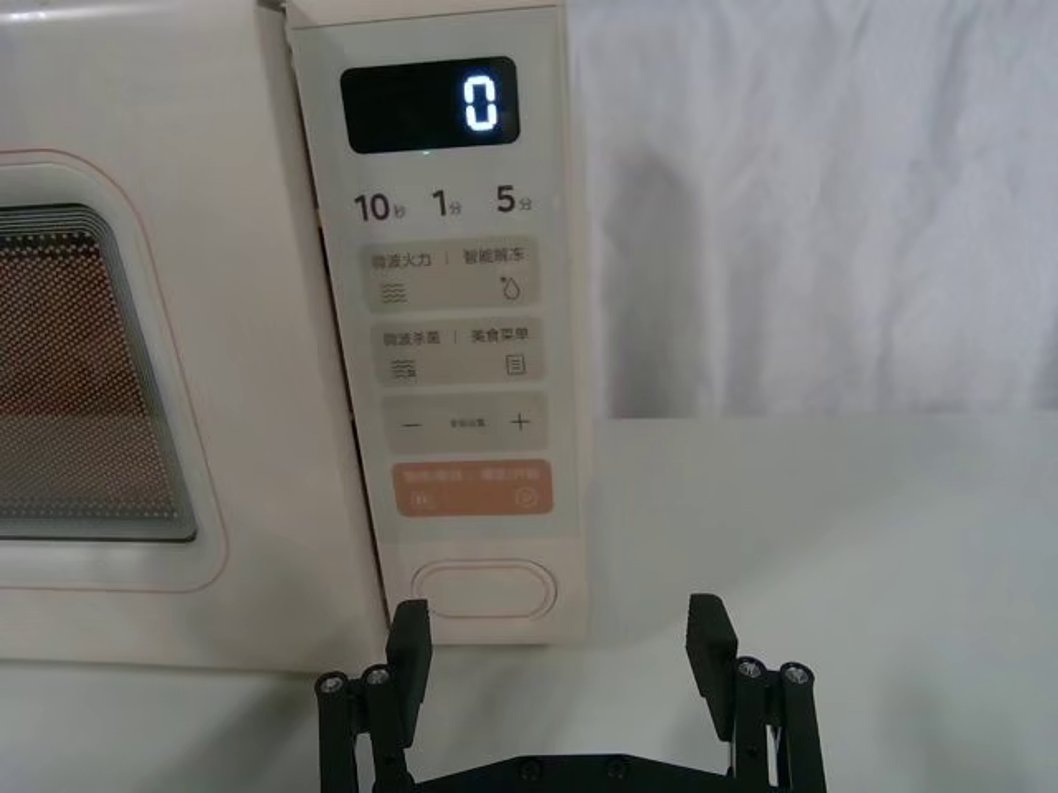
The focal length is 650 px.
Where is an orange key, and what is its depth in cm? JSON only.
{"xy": [471, 489], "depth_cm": 24.2}
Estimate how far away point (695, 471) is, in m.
0.420
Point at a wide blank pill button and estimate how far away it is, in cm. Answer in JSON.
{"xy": [486, 590], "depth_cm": 26.0}
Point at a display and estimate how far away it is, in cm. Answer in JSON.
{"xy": [430, 108], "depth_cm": 19.3}
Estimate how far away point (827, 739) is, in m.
0.237
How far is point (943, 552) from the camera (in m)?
0.332
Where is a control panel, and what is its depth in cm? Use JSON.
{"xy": [455, 316], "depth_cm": 21.7}
